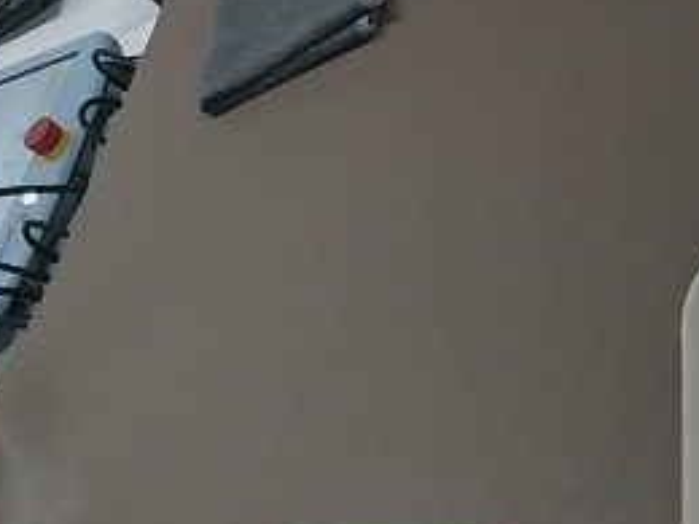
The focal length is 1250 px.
pixel (221, 393) depth estimate (cm)	54.3
pixel (555, 331) camera distance (cm)	44.5
pixel (375, 366) depth estimate (cm)	49.2
pixel (329, 170) depth (from camera) (cm)	58.2
camera-to-pixel (68, 339) distance (cm)	64.0
estimated 3D distance, pixel (375, 366) to pixel (563, 447) (cm)	9.9
depth to pixel (563, 447) (cm)	41.7
